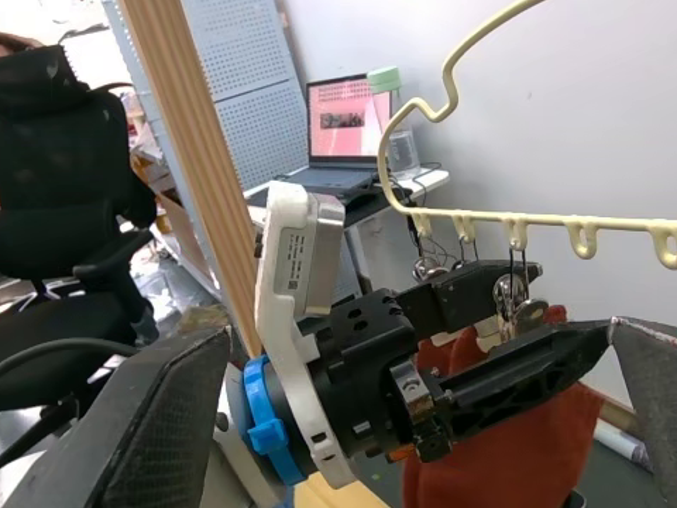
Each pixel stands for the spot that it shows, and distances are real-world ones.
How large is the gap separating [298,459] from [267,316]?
0.190 feet

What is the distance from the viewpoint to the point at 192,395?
0.09 m

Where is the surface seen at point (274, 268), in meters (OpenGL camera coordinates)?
(-0.022, -0.006, -0.198)

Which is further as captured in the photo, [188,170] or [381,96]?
[381,96]

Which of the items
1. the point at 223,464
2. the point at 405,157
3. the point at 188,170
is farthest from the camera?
the point at 405,157

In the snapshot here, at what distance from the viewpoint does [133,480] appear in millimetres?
66

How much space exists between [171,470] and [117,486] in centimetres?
1.5

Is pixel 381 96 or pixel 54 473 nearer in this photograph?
pixel 54 473

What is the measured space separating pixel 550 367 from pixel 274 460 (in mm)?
111

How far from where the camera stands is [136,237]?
1403 mm

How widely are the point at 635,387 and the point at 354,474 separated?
0.14 metres

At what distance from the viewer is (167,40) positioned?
1.584 ft

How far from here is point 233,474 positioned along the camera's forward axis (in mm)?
199

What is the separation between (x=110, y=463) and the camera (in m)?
0.06

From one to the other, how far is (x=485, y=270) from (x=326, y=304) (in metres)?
0.08

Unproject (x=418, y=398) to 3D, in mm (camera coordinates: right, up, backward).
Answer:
(28, -51, -192)

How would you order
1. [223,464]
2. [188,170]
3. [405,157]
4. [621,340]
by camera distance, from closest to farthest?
1. [621,340]
2. [223,464]
3. [188,170]
4. [405,157]

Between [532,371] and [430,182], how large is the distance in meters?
1.02

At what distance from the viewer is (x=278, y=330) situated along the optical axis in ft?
0.66

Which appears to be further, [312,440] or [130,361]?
[312,440]

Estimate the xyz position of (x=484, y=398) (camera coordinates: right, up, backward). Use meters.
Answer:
(0.054, -0.053, -0.198)

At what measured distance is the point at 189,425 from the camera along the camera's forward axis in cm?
8.4

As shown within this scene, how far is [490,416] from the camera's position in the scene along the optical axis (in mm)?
204
